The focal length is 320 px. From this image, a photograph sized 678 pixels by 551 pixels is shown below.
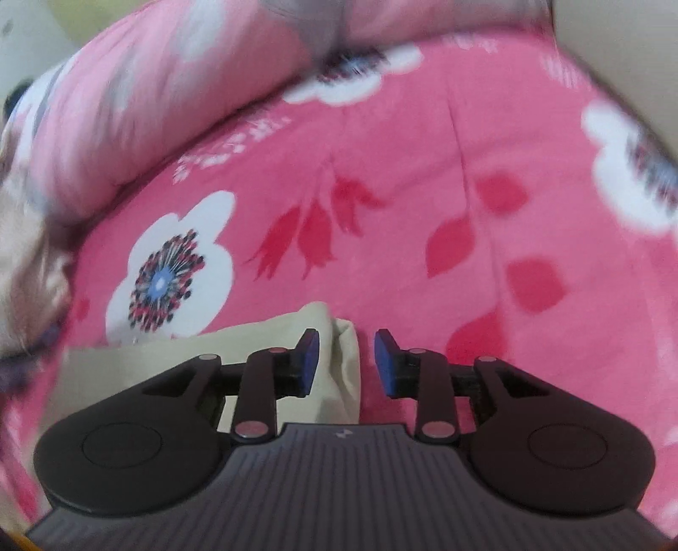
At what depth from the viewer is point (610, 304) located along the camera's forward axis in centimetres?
16.8

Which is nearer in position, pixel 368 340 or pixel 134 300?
pixel 368 340

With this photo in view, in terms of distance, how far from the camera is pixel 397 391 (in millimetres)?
95

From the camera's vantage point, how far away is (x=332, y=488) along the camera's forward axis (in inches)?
1.72

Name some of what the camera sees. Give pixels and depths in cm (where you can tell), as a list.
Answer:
- cream garment (339, 360)
- pink bedspread (423, 148): 29.7 cm

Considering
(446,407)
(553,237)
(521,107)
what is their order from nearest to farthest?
(446,407) < (553,237) < (521,107)

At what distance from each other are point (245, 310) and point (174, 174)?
1.071ft

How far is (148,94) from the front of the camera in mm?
310

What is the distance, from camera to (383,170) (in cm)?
29.9

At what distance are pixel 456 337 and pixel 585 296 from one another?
10.2 centimetres

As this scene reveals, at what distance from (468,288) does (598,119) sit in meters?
0.281

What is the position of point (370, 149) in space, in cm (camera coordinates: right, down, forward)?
(2.5, -13.2, 32.1)

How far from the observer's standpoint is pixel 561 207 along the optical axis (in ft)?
0.709

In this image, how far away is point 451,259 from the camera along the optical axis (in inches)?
9.08

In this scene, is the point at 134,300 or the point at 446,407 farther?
the point at 134,300

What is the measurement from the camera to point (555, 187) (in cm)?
22.7

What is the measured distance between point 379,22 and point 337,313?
367 millimetres

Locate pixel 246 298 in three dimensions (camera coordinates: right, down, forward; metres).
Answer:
(-0.091, 0.022, 0.279)
